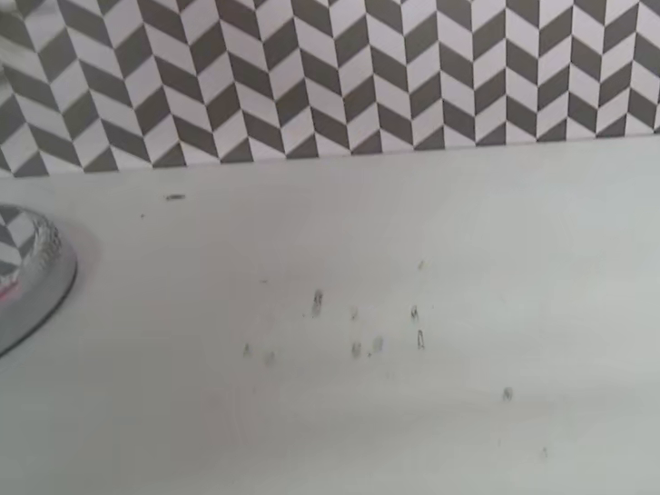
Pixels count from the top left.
What's the distance to the point at (493, 163) from the camera position? -> around 0.45 m
Quick one: the point at (619, 84) or the point at (482, 391), which is farther out from the camera? -> the point at (619, 84)
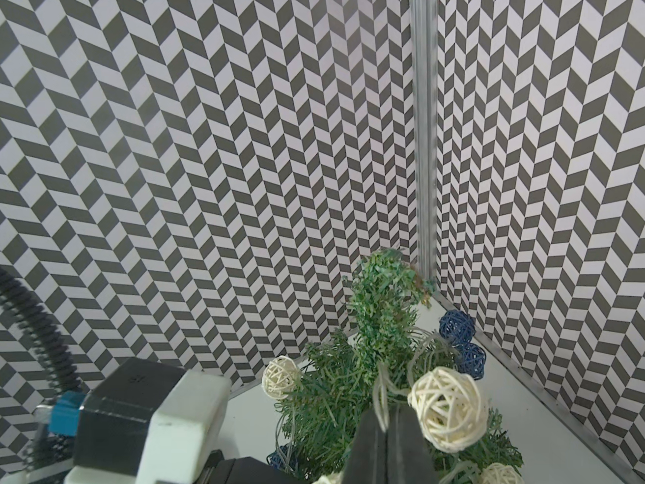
What's the distance to the point at (346, 197) from the camera position? -> around 0.63 m
Quick one: the point at (614, 6) or the point at (102, 225), which is farther out from the camera? -> the point at (102, 225)
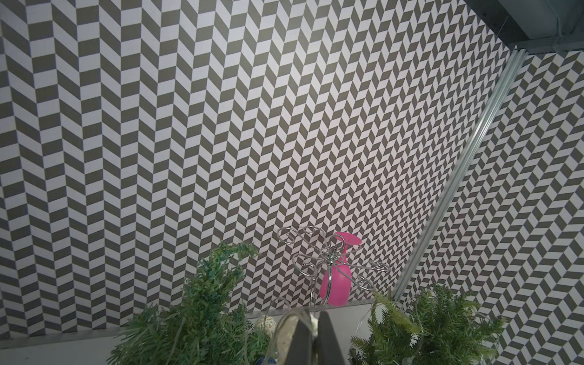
What's the distance to the point at (408, 187) from the camera position? -> around 0.72 m
Quick one: the point at (351, 315) or the point at (126, 171), which is farther out from the camera? -> the point at (351, 315)
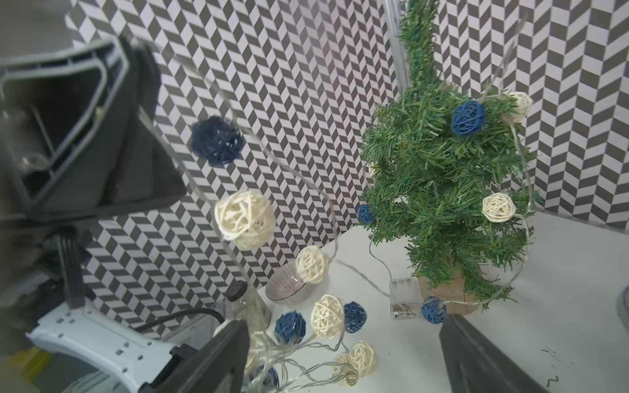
What's the distance to the point at (278, 134) from the camera position? -> around 0.59 m
Quick one: the point at (339, 36) or the point at (203, 355), which is farther out from the camera? -> the point at (339, 36)
